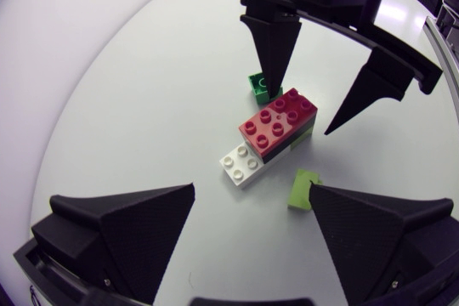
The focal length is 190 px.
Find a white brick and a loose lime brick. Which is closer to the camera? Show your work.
White brick: at (241, 161), depth ≈ 17.9 cm
Loose lime brick: at (303, 189), depth ≈ 14.7 cm
Depths: 14.7 < 17.9
Closer to the camera: loose lime brick
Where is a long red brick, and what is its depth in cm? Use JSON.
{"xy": [280, 123], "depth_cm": 15.3}
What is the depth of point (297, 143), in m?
0.187
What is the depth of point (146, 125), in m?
0.244
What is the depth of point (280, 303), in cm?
13.1
